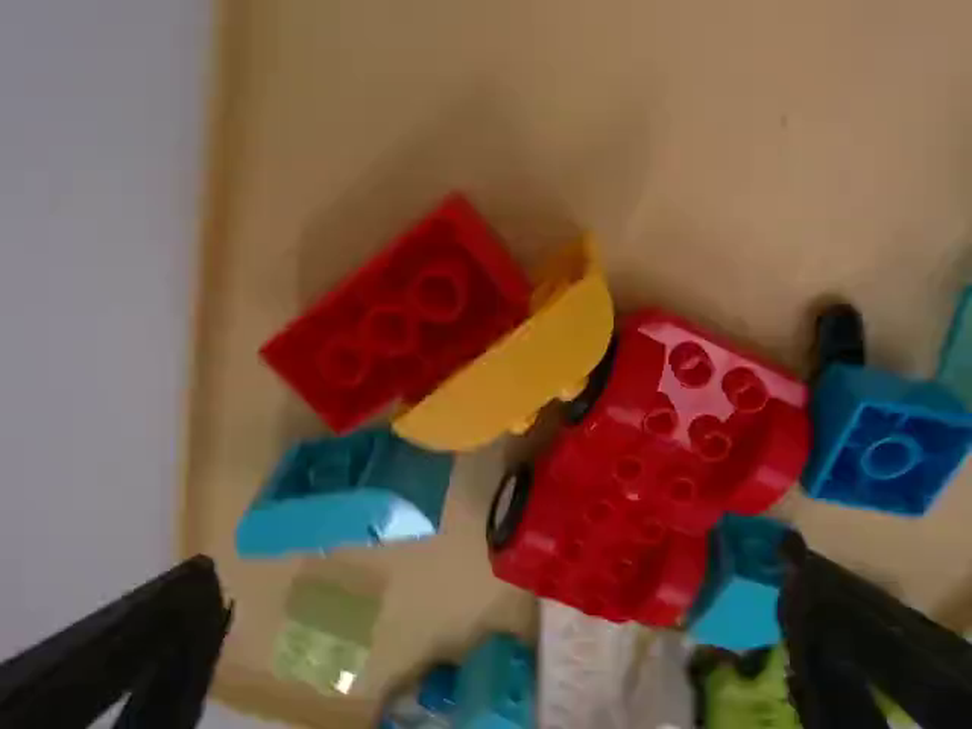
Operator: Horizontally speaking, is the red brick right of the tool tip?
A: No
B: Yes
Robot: A
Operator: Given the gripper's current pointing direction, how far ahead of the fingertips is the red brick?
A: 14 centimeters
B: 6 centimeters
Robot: B
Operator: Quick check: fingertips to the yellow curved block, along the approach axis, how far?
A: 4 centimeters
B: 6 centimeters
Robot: B
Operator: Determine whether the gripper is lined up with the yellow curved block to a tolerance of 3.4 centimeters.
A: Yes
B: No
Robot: A
